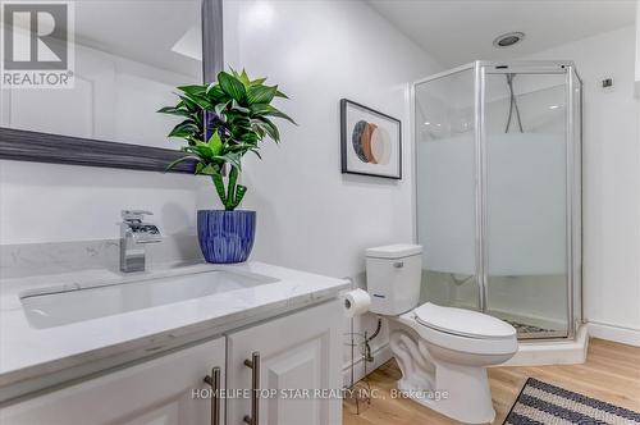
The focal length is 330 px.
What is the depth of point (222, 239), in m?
1.07
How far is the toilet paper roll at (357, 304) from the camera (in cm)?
125.4
